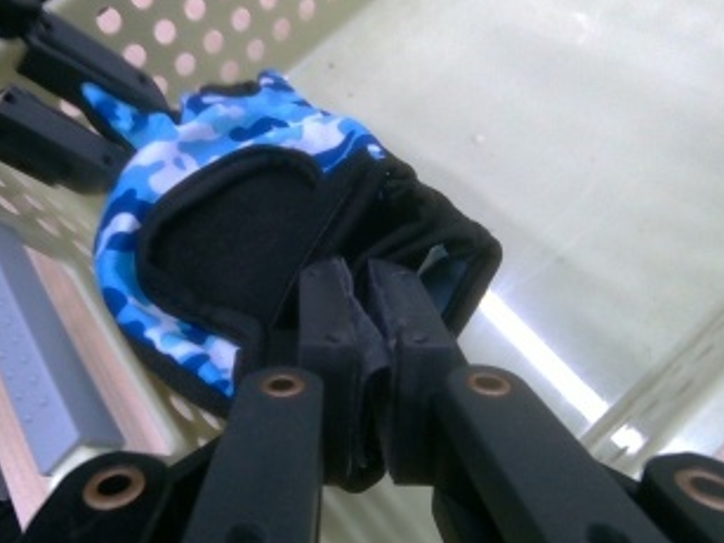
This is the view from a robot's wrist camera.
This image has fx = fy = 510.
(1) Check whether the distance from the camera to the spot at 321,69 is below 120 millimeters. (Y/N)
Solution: N
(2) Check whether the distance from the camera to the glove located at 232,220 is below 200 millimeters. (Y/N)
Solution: Y
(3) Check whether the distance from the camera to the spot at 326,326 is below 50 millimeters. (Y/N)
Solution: N
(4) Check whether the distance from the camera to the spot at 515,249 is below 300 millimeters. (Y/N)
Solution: Y
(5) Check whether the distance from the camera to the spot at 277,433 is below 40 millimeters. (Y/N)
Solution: N
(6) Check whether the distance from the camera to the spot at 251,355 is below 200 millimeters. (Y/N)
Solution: Y
